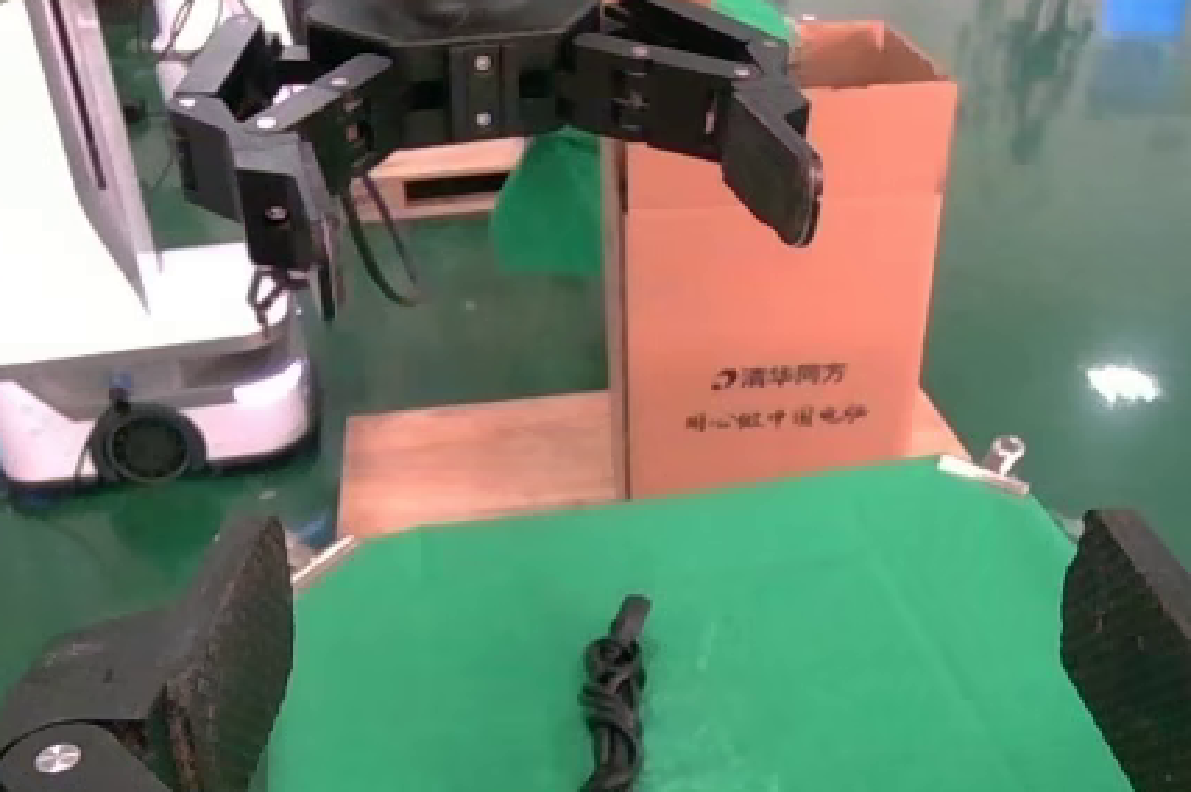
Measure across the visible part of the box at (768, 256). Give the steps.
Actual size ≈ 42.6 cm
Endpoints: (612, 264), (935, 249)
Apparent size = √((935 - 612)² + (264 - 249)²) = 323 px
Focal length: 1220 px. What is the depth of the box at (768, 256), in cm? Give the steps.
Distance from the camera = focal length · actual size / apparent size = 1220 · 42.6 / 323 = 160.9 cm
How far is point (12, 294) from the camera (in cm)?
213.5
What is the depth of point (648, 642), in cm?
85.5
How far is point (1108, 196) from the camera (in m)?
3.003
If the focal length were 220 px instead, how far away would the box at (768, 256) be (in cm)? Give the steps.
Distance from the camera = focal length · actual size / apparent size = 220 · 42.6 / 323 = 29.0 cm
